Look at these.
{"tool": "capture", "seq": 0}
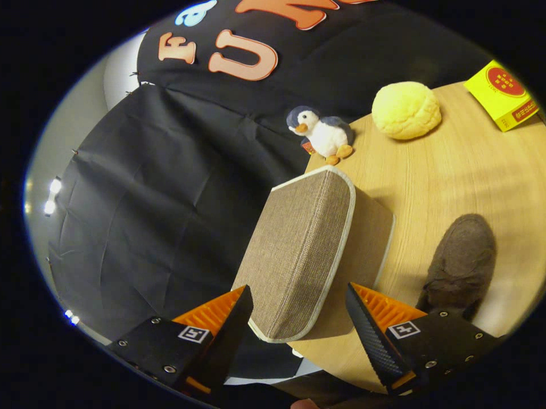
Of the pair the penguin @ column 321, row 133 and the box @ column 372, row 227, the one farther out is the penguin.
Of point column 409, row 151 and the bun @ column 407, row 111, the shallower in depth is the bun @ column 407, row 111.
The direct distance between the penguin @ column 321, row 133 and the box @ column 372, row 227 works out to 36.2 centimeters.
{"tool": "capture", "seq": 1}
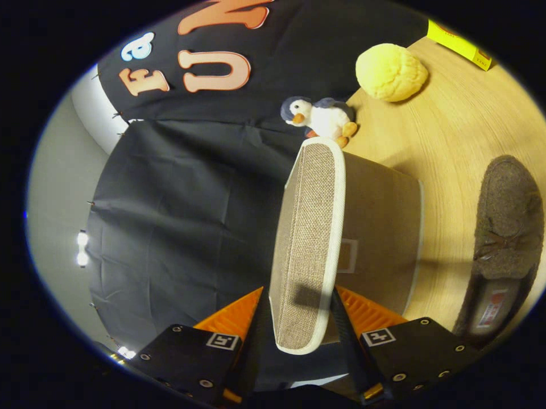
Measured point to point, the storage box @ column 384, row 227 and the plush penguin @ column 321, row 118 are 39.4 centimeters apart.
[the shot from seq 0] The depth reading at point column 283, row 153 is 98.7 centimeters.
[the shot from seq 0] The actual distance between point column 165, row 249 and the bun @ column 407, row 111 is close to 99.1 centimeters.
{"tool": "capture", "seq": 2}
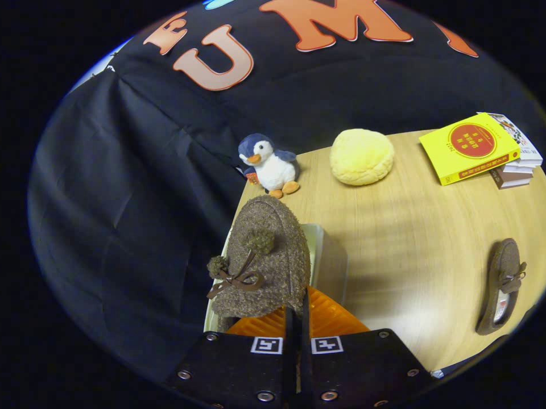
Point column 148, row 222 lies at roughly 66.8 centimeters from the camera.
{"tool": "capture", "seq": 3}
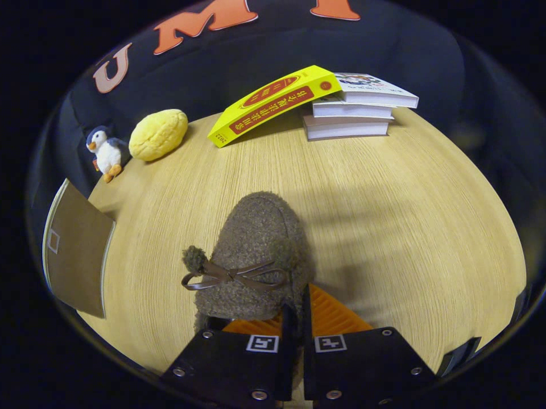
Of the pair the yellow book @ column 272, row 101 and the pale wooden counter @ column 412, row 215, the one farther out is the yellow book.
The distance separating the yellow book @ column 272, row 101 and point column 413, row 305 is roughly 36.7 centimeters.
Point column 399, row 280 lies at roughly 13.3 centimeters from the camera.
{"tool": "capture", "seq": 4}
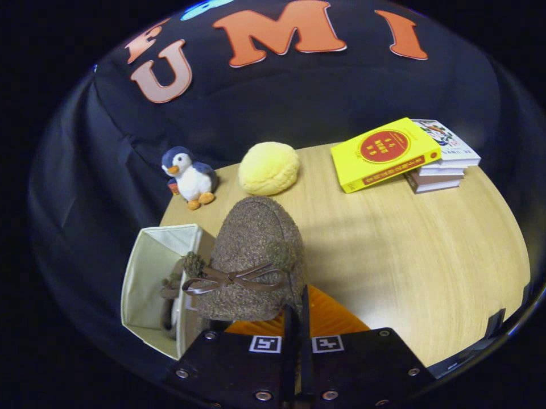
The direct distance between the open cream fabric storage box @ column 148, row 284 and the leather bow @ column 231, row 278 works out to 34.5 centimeters.
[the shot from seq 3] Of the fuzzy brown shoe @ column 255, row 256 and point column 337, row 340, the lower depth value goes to point column 337, row 340.
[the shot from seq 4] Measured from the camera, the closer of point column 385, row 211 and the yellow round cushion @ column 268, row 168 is point column 385, row 211.
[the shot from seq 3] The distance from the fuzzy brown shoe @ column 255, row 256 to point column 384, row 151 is 26.1 centimeters.
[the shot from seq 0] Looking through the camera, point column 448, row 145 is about 21.7 centimeters away.
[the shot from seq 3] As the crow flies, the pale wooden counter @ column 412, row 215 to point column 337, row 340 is 18.3 centimeters.
